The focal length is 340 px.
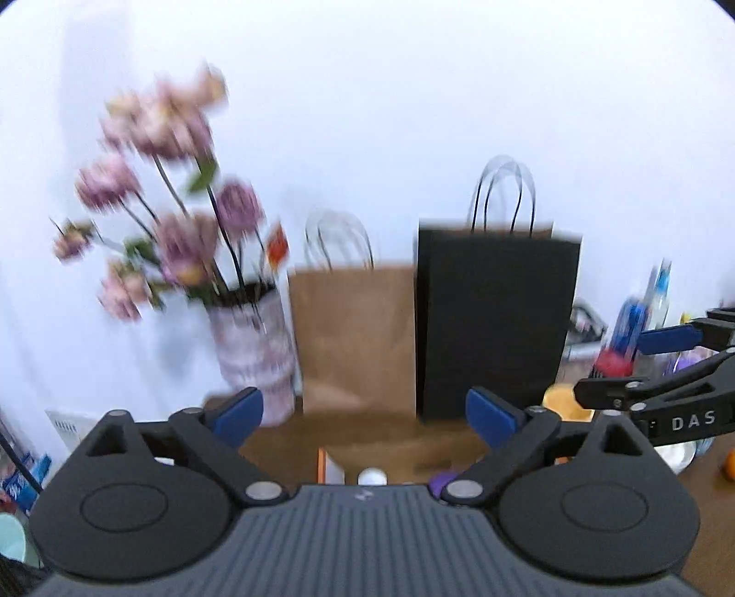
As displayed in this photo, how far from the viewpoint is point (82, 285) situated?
1.889 feet

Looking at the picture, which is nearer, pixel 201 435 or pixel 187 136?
pixel 201 435

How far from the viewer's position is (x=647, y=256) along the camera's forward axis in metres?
0.576

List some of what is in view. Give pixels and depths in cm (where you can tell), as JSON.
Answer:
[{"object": "white cap", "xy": [372, 476], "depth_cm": 45.3}, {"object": "purple cap", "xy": [441, 480]}]

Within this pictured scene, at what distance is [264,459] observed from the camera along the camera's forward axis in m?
0.509

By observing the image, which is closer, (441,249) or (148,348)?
(441,249)

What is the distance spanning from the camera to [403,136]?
0.491 m

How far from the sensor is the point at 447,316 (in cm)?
50.3

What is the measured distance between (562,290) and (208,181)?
1.663 feet

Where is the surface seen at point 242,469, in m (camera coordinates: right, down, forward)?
(-0.028, 0.036, 0.066)

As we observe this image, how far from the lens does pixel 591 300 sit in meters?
0.620

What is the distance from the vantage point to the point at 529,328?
0.509m

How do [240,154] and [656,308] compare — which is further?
[656,308]

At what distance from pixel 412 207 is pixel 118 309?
1.525 feet

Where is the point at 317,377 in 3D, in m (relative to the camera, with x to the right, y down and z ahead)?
(-0.089, 0.127, 0.605)

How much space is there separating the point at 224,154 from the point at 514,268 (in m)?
0.491

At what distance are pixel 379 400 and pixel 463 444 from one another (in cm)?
17.6

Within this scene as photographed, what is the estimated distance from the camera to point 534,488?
56mm
